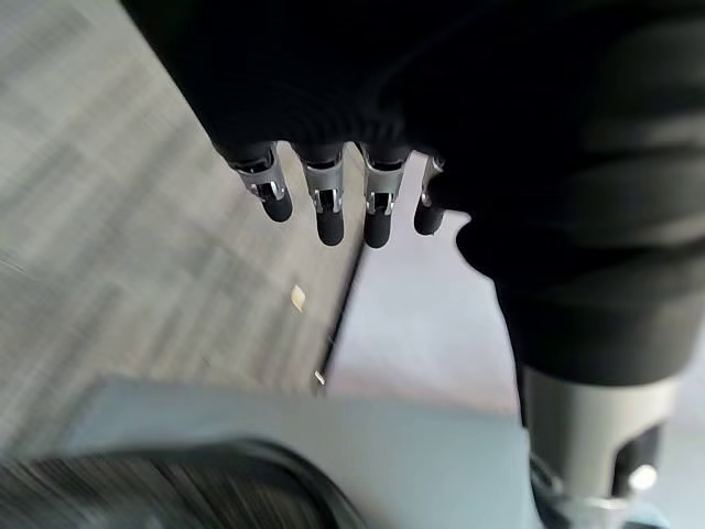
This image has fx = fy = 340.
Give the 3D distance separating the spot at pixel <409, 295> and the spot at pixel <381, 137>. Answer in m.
My estimate is 0.890 m.
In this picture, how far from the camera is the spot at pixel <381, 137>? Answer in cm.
Approximately 6.6 cm.
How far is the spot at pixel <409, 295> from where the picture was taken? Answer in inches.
The camera is 37.2 in from the spot at pixel <409, 295>.
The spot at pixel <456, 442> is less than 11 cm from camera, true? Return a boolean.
false
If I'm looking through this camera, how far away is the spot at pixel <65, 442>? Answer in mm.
Approximately 431 mm.
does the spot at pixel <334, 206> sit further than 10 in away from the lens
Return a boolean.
false
